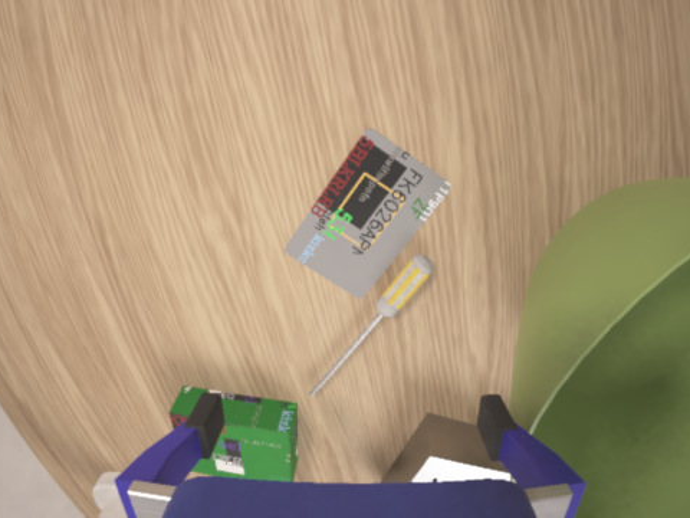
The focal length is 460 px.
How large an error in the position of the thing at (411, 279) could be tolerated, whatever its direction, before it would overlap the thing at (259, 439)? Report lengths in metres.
0.018

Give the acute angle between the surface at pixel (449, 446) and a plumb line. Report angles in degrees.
0

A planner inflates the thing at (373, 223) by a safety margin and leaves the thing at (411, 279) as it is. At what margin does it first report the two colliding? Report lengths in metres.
0.008

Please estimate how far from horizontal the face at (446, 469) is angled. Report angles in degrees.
0

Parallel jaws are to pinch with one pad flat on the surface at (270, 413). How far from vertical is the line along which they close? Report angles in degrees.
90

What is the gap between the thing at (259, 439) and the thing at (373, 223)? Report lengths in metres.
0.097

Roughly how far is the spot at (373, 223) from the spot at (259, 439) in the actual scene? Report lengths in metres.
0.163

